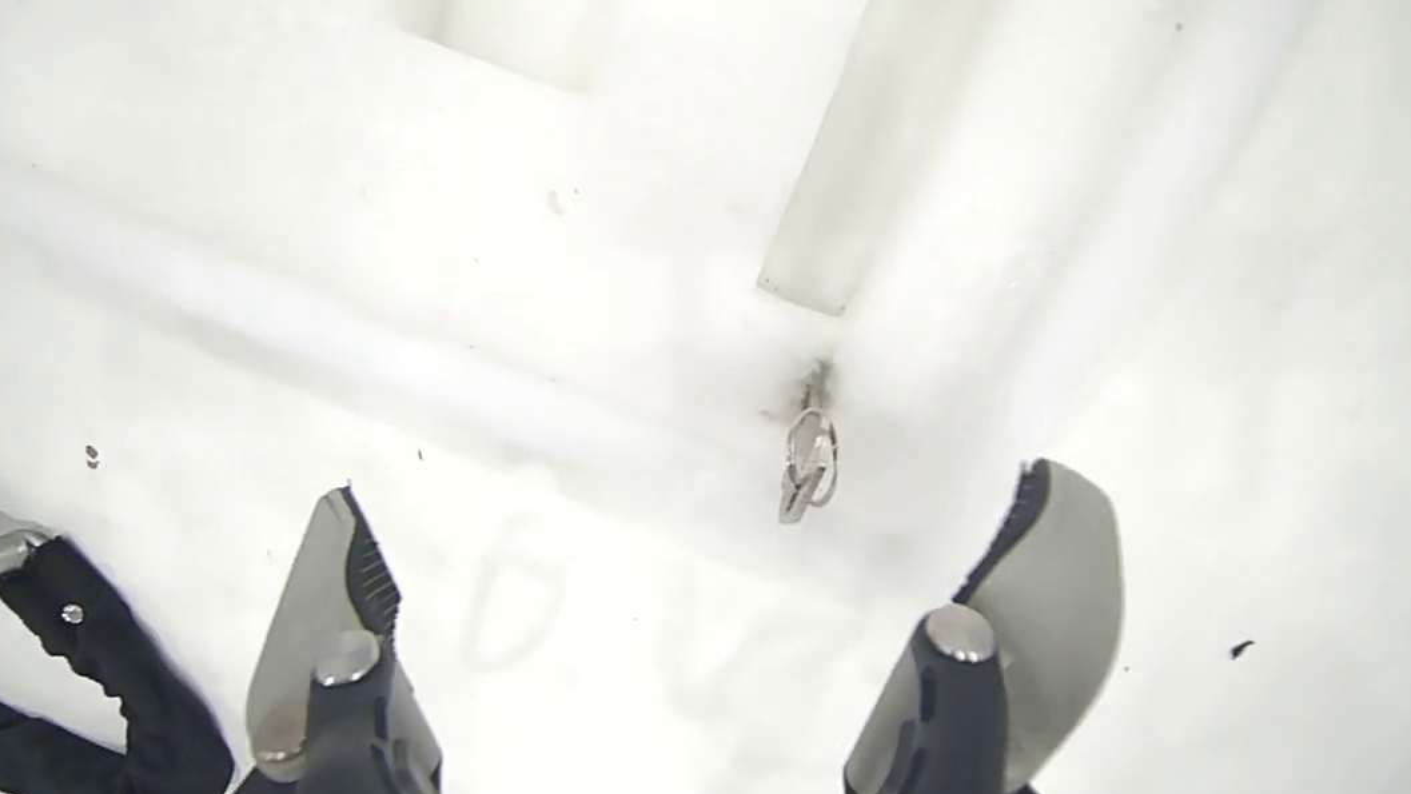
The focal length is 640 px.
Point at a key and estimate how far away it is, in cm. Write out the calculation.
Location: (806, 459)
Opposite edges: (805, 512), (818, 406)
Size in pixels = sqrt((818 - 805)^2 + (512 - 406)^2) = 107 px
Physical size: about 2.6 cm
Depth = focal length * physical size / size in pixels = 640 * 2.6 / 107 = 15.6 cm
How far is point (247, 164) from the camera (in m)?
0.150
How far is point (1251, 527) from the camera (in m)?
0.182
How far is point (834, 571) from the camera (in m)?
0.207
